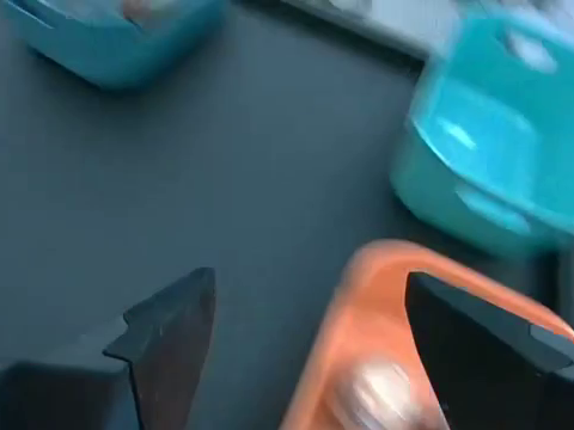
point x=502, y=277 depth estimate	0.315 m.
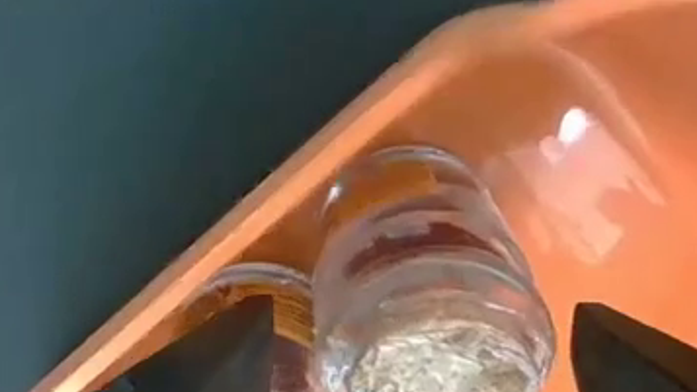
point x=580, y=182 depth estimate	0.143 m.
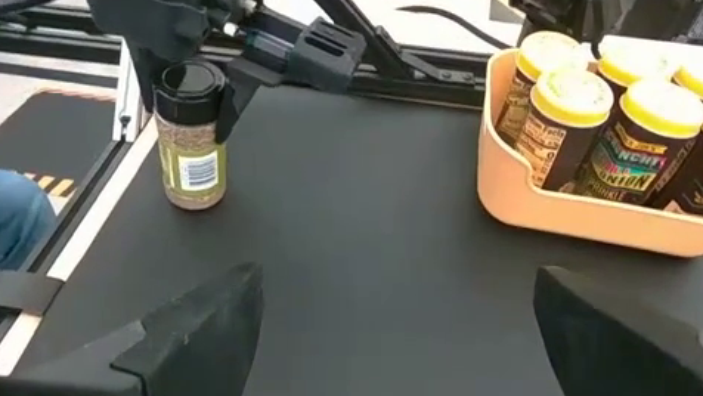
point x=439, y=216 depth estimate	0.367 m.
